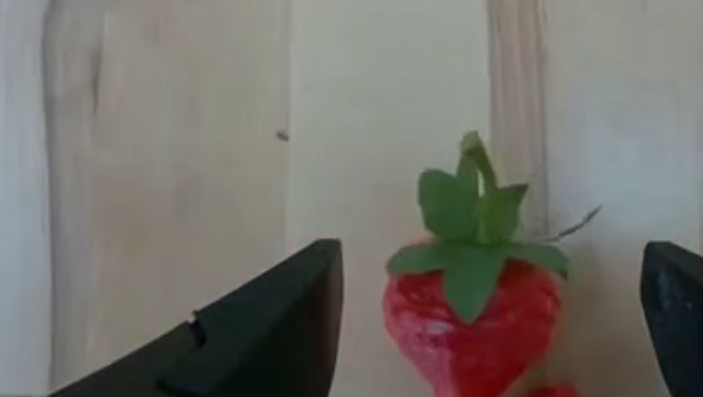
Let me know the depth of the surface at (417, 255).
Approx. 4.8 inches

Is the surface at (637, 251) at a shallower depth than the surface at (53, 131)?
Yes

Report the point-to-point distance between the surface at (541, 177) and the surface at (637, 251).
Approx. 1.0 inches

Give the depth of the surface at (699, 293) relative to the camera.
Approx. 3.2 inches

